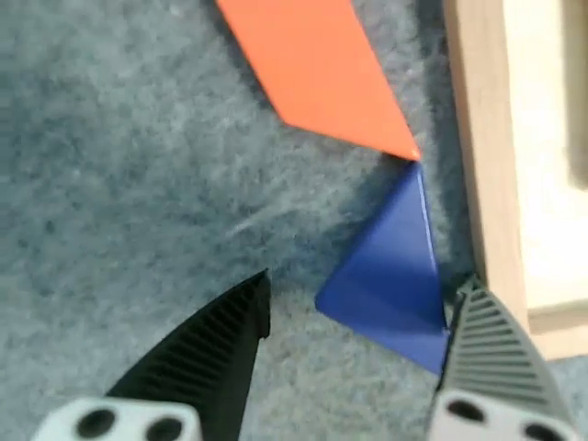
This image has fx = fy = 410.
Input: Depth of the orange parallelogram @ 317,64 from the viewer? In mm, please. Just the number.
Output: 94
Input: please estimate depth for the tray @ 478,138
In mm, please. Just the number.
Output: 97
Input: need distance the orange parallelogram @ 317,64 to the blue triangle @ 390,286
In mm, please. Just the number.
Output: 59
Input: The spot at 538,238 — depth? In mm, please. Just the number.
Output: 111
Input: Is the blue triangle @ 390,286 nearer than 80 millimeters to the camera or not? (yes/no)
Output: no
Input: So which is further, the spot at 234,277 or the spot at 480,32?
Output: spot at 234,277
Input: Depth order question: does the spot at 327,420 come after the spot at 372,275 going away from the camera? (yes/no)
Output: yes
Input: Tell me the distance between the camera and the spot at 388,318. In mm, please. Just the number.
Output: 114
